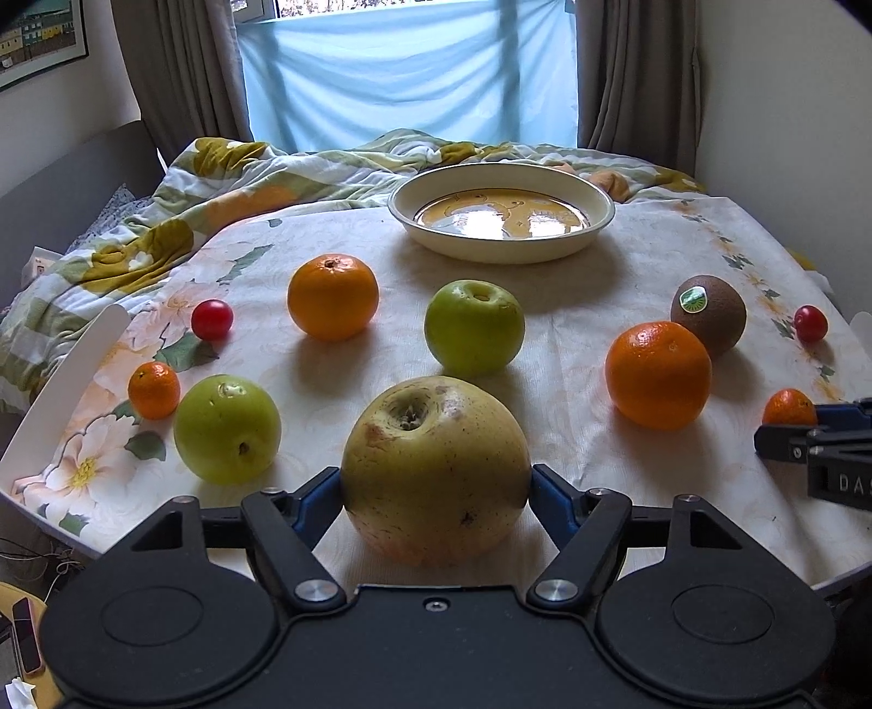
For a loop over y counting down from height-1 in top-left-origin pixel coordinates, which is reached first, the orange at x=333, y=298 or the green apple at x=228, y=430? the green apple
Moving the big yellow apple at x=435, y=472 and the orange at x=333, y=298 only sideways so that one eclipses the other as seen from the camera, which does the eclipsing, the big yellow apple at x=435, y=472 or the orange at x=333, y=298? the big yellow apple
Which way should a wrist camera swing, left or right, to re-center its view from the cherry tomato at x=211, y=319 to the big yellow apple at x=435, y=472? right
Which of the big yellow apple at x=435, y=472 or the orange at x=333, y=298 could a straight wire from the camera reach only using the longer length? the orange
The green apple at x=228, y=430 is not as close as the big yellow apple at x=435, y=472 to which side edge of the photo, right or left? right
